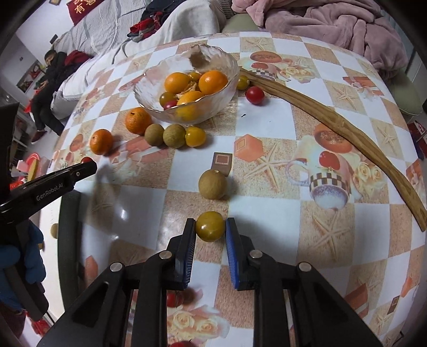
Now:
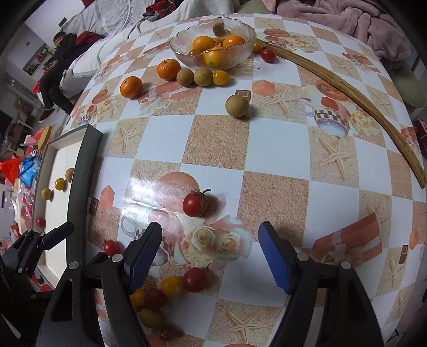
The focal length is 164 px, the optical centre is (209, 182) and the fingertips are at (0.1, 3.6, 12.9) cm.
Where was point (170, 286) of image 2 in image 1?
out of view
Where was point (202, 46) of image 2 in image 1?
[174, 87]
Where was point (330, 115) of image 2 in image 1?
[329, 179]
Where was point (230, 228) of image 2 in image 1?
[208, 315]
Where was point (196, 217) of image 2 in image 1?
[174, 307]
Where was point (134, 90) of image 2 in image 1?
[104, 148]
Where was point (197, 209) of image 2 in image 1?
[173, 303]
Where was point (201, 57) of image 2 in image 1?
[168, 113]
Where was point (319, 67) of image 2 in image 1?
[318, 106]
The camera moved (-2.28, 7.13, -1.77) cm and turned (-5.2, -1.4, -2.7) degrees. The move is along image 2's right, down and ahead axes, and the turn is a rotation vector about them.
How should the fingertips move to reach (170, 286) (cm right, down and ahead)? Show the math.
Same point in image 1: out of view, so can't triangulate
Depth by eye ≈ 12.6 cm
Right of the camera ≈ -3.6 cm
Down from the camera ≈ 9.6 cm
From the fingertips = (right, down, depth) - fingertips = (-3.6, 9.6, 12.6) - (0.1, 3.6, 12.9) = (-3.7, 6.0, -0.3) cm
Would the fingertips close on that exact spot? no
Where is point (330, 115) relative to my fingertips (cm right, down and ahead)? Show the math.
Same point in image 1: (329, 179)
Lens distortion: too large to triangulate
Depth by eye ≈ 14.5 cm
Right of the camera ≈ 14.5 cm
Down from the camera ≈ -8.0 cm
From the fingertips = (right, down, depth) - fingertips = (14.5, -8.0, 14.5) - (0.1, 3.6, 12.9) = (14.4, -11.6, 1.6) cm
Would the fingertips close on that exact spot? no
